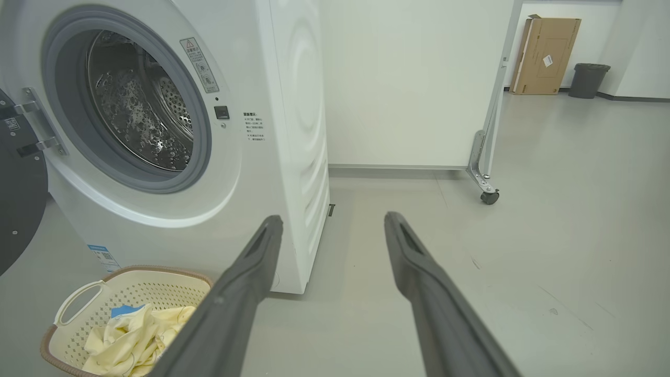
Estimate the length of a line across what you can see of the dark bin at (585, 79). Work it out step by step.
Physical span ≈ 24.1 cm
Opposite edges: (573, 77), (600, 83)
Span in pixels = sqrt((600 - 573)^2 + (83 - 77)^2) = 28 px
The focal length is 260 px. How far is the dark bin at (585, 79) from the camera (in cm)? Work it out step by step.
Distance = focal length * physical span / span in pixels = 260 * 24.1 / 28 = 223.8 cm
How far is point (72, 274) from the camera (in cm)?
75.6
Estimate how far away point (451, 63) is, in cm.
91.1
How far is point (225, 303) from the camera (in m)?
0.071
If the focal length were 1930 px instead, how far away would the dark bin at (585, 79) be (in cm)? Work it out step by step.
Distance = focal length * physical span / span in pixels = 1930 * 24.1 / 28 = 1661.2 cm
